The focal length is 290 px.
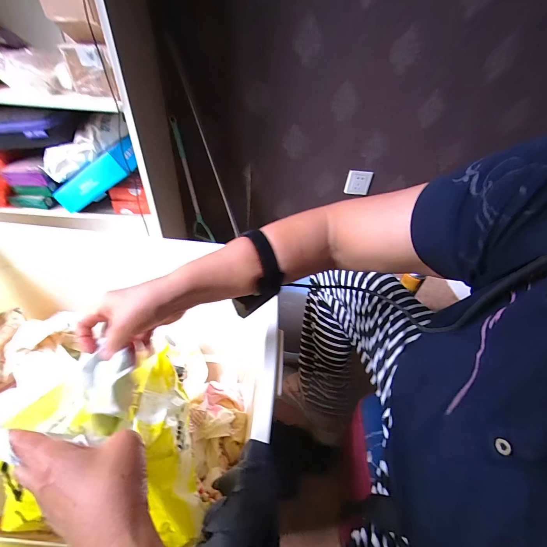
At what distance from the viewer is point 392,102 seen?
0.96 meters

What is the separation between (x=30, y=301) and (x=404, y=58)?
3.867 feet

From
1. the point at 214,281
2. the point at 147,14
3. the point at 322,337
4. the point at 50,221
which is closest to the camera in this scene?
the point at 214,281

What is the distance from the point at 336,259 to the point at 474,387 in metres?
0.19

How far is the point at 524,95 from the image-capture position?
33.35 inches

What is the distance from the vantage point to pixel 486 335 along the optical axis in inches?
8.24

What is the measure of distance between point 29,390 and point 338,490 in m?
0.67

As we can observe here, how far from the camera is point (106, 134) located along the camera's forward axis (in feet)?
2.47

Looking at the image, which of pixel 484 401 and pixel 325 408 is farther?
pixel 325 408

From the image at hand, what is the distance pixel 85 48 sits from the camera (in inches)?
23.51

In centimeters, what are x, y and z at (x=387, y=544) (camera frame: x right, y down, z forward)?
(11.9, 28.4, 30.3)

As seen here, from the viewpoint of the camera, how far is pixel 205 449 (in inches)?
20.35

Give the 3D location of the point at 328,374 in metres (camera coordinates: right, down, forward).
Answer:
(0.129, 0.239, 0.678)

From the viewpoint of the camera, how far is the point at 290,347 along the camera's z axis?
87.0 cm

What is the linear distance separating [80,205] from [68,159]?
12.8 centimetres

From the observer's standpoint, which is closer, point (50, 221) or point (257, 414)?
point (257, 414)

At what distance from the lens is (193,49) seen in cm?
77.8

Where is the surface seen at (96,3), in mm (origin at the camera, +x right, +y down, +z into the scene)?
(-331, -506, 540)

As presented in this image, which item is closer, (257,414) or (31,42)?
(257,414)

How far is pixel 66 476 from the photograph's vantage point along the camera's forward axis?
20.3 cm

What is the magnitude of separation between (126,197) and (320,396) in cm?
75.7

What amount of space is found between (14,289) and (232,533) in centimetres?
72.7

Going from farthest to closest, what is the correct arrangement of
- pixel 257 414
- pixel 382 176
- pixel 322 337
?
pixel 382 176 → pixel 322 337 → pixel 257 414
